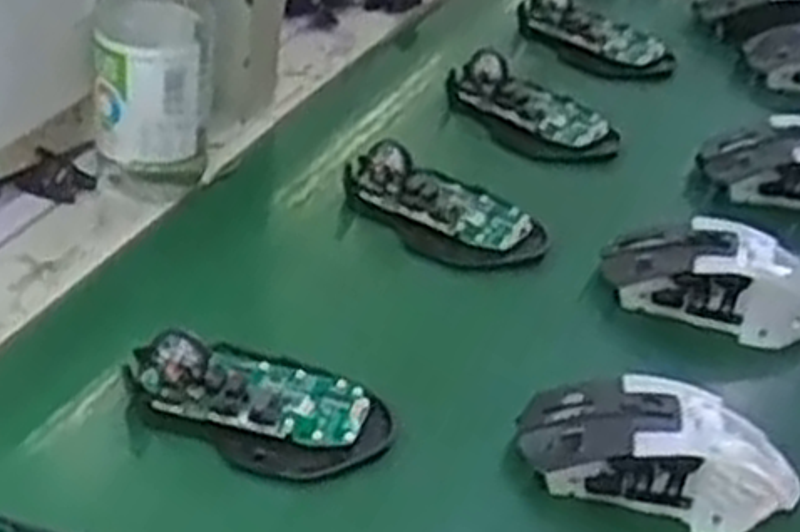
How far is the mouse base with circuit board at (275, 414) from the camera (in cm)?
56.8
